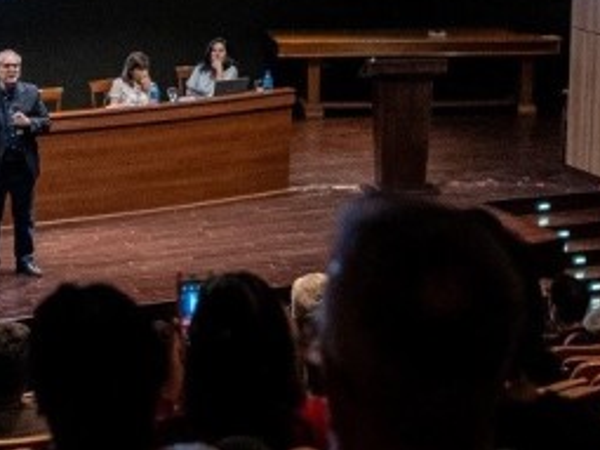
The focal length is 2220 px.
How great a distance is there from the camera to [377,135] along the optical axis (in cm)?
1293

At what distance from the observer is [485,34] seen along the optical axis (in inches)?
676

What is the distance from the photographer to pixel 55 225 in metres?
13.9

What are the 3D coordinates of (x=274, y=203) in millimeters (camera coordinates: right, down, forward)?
(-169, -139, 14531)

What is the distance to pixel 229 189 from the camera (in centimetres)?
1466

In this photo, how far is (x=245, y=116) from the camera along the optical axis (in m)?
14.6

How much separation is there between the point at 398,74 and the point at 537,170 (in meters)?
2.69

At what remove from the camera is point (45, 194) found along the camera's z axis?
13962mm

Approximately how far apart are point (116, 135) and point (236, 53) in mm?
3559

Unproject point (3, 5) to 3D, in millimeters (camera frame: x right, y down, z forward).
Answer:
(-2211, -1632, 16554)

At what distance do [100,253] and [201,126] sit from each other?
1.57 metres

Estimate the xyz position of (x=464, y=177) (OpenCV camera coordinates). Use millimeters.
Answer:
(1094, -313, 14746)

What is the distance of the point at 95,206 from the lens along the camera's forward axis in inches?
557

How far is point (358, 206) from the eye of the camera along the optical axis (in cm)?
218

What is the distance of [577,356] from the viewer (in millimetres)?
6955
